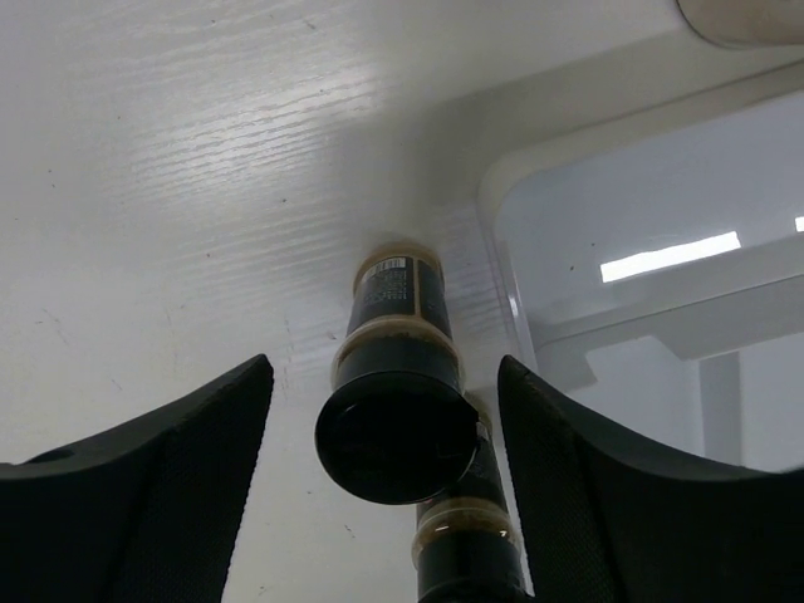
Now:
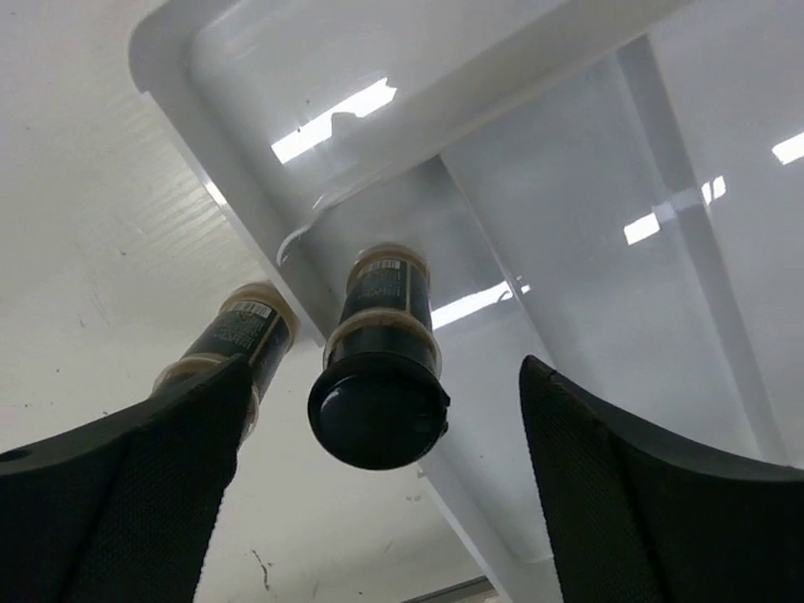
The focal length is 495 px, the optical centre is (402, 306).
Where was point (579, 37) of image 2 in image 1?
out of view
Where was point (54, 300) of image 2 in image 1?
hidden
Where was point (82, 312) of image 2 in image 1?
hidden
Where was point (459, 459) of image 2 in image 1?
hidden
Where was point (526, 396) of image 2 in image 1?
on the gripper
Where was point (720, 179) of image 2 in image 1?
out of view
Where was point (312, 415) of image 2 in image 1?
moved
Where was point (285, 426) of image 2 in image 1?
hidden
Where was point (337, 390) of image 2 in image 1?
moved
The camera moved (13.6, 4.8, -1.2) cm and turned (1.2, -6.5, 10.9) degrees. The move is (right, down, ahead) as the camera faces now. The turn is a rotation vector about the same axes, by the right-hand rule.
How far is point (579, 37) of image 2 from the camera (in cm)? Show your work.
In image 1: out of view, so can't triangulate
Estimated depth ≈ 19.4 cm
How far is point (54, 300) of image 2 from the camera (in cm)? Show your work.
In image 1: hidden, so can't triangulate
Estimated depth ≈ 25.4 cm
